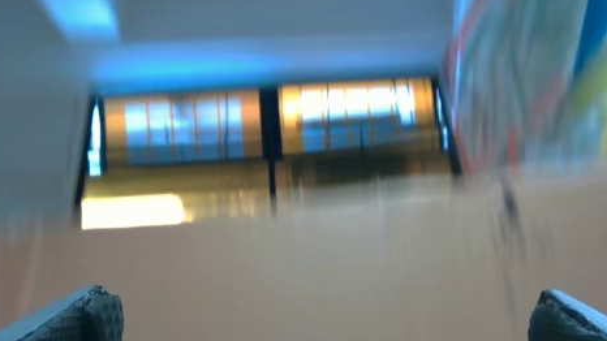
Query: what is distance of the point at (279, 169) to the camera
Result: 2.6 m
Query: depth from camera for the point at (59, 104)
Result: 2.4 m
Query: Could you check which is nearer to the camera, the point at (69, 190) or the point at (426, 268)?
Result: the point at (426, 268)
